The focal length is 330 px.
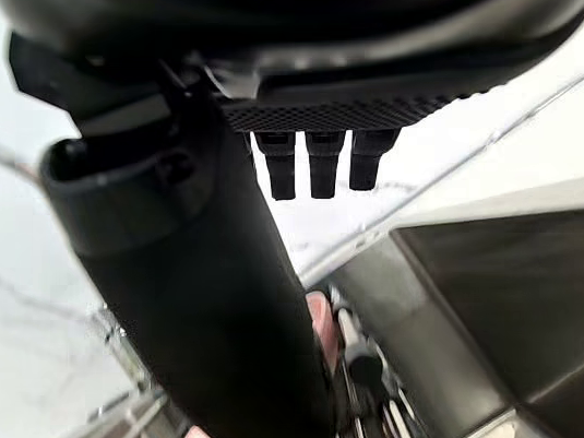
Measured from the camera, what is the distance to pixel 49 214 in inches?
19.00

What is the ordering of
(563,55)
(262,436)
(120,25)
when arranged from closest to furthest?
1. (120,25)
2. (262,436)
3. (563,55)

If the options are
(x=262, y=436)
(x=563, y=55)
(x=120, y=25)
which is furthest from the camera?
(x=563, y=55)

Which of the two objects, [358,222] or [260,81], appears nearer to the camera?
[260,81]

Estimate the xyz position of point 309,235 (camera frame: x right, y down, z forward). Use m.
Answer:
(0.024, 0.023, 0.463)

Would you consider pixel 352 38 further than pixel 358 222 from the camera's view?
No

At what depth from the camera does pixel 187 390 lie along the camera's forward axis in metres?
0.07

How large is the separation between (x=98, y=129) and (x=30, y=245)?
0.56 metres

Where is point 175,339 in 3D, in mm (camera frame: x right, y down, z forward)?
(-22, 23, 62)

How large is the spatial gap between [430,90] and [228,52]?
37 mm

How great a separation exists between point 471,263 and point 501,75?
0.21 meters

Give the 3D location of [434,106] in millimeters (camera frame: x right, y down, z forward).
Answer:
(31, -24, 70)

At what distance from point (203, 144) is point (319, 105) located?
0.083 feet

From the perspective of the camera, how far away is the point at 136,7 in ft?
0.14

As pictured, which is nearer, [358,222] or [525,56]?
[525,56]

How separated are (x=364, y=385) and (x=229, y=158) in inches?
4.83

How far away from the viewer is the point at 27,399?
0.48m

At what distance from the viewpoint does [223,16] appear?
0.04m

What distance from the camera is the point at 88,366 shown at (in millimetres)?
472

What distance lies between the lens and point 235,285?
62 mm

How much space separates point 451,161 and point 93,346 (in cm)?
56.6

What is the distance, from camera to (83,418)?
471mm

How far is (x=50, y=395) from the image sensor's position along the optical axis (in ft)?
1.56
